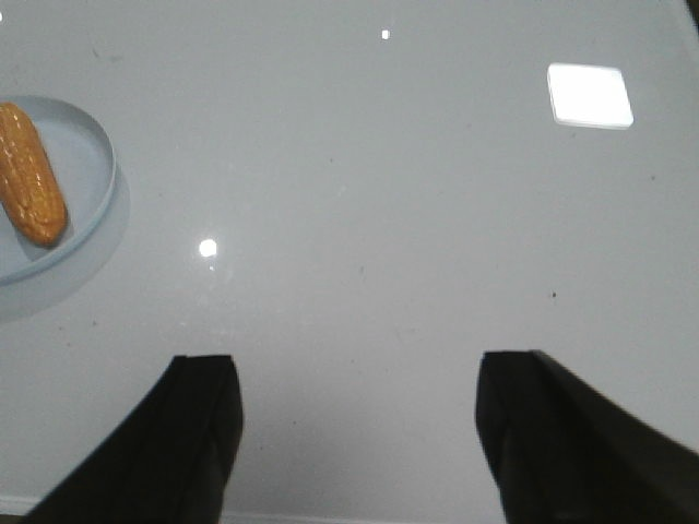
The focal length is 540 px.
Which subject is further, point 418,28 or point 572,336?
point 418,28

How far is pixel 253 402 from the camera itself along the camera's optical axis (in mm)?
366

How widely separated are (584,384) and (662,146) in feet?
1.64

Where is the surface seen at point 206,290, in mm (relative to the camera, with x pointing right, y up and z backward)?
(-105, -31, -408)

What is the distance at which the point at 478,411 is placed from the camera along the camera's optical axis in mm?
109

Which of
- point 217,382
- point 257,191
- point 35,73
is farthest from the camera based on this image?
point 35,73

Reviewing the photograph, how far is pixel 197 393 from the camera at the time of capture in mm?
97

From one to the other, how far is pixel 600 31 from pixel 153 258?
52.2 centimetres

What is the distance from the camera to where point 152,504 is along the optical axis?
73 mm

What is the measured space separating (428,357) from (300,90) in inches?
11.43

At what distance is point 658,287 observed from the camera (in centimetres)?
42.7

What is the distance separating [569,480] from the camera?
0.260 feet

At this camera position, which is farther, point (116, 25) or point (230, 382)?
point (116, 25)

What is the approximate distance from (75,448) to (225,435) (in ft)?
1.00

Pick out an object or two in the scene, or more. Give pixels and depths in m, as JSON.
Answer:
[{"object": "corn", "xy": [30, 173], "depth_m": 0.415}, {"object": "plate", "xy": [92, 164], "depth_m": 0.467}]

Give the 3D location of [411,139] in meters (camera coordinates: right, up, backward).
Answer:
(0.061, 0.102, -0.499)

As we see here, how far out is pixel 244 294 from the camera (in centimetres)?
40.8

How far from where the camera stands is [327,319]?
15.74 inches
